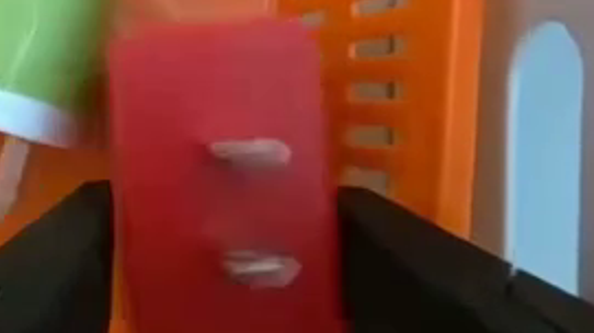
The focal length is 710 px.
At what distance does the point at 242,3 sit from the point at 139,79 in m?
0.065

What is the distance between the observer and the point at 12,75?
0.106 metres

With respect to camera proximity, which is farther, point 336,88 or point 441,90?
point 336,88

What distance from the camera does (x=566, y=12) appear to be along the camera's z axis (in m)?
0.096

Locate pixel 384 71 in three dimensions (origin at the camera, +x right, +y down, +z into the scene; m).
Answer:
(0.013, -0.015, 0.115)

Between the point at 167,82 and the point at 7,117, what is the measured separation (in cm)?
3.5

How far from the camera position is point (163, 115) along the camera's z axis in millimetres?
89

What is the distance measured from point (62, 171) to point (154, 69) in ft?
0.199

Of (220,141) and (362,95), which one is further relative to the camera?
(362,95)

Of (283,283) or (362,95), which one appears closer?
(283,283)

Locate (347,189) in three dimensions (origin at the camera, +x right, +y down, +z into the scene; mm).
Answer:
(7, 3, 105)

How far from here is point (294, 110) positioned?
93mm

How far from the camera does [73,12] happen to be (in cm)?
11.0

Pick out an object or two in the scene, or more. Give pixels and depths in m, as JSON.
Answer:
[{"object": "red plug adapter", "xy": [224, 215], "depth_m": 0.092}, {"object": "green adapter", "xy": [9, 29], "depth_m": 0.105}]

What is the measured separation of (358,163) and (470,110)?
0.080 feet

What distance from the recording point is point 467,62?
0.102 m

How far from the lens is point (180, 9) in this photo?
0.473ft

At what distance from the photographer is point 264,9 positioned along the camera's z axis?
5.87 inches
